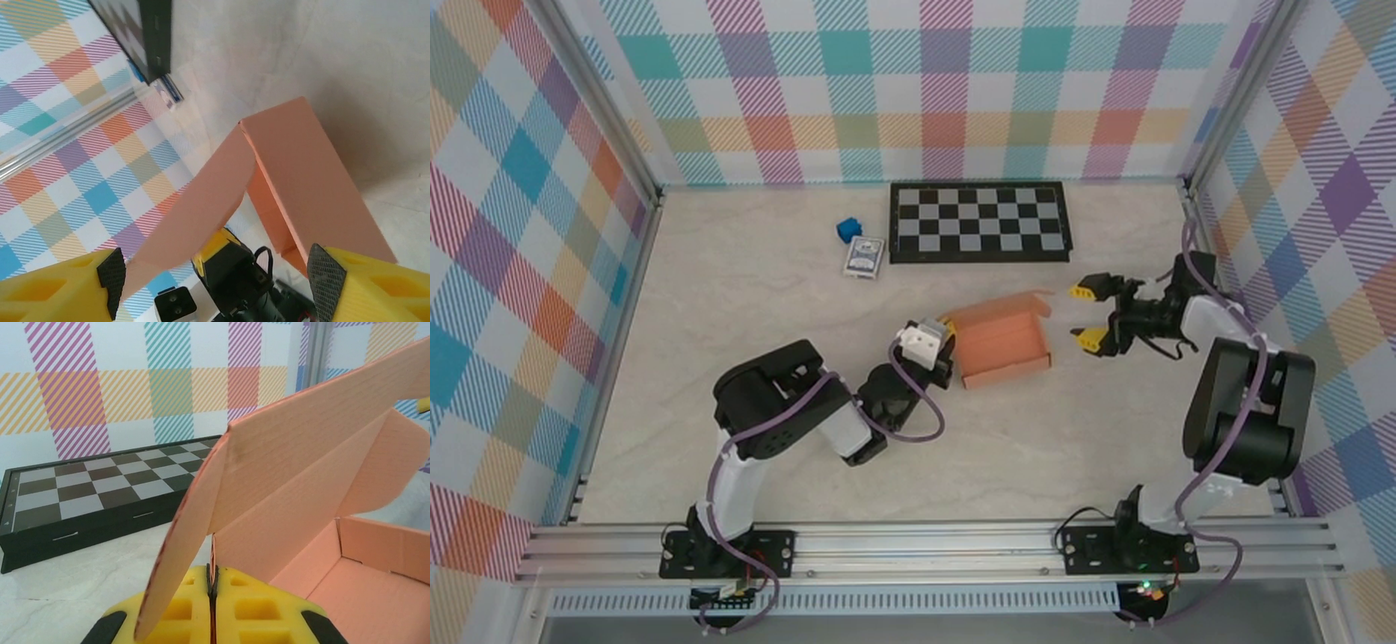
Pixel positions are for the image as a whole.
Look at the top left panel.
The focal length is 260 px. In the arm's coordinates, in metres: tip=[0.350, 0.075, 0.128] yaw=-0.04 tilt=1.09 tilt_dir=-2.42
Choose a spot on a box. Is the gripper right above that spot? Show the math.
Box: pixel (302, 174)
Going straight down, the gripper lands at: (422, 99)
Offset right in the image ~ -0.011 m
Offset up in the image ~ -0.035 m
Image right, in the arm's axes = (cos(yaw), sin(yaw)) = (cos(-0.04), sin(-0.04)) = (0.999, -0.040)
Image up, in the arm's axes = (-sin(yaw), cos(yaw)) = (0.040, 0.999)
Move = offset right * image right + offset up * image up = -0.011 * (0.999, -0.040) + (-0.035) * (0.040, 0.999) = (-0.012, -0.035) m
Goal = tip + move = (0.350, 0.075) + (-0.012, -0.035) = (0.338, 0.040) m
Length of the move = sqrt((-0.012)**2 + (-0.035)**2) = 0.037 m
Lined up (within 0.02 m)? 0.037 >= 0.02, so no
